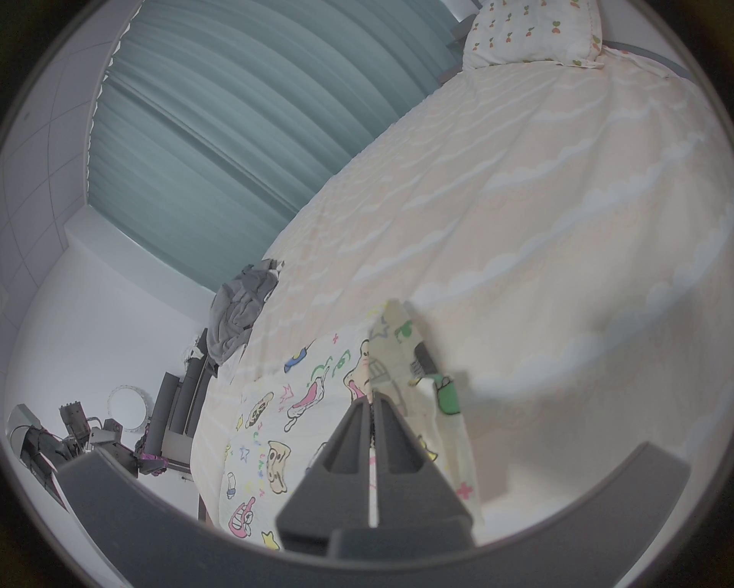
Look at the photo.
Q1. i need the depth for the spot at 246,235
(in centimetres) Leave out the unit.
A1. 154.6

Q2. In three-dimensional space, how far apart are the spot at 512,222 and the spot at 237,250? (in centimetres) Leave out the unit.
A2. 207.3

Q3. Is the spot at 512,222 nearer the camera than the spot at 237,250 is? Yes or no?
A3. yes

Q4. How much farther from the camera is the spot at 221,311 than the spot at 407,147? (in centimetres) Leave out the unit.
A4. 15.0

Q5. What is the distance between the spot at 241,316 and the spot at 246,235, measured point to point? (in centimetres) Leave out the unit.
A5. 133.7

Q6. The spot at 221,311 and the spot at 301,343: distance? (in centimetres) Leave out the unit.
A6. 45.2

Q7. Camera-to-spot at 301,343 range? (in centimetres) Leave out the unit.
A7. 26.6

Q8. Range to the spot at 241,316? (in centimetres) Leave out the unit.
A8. 55.9

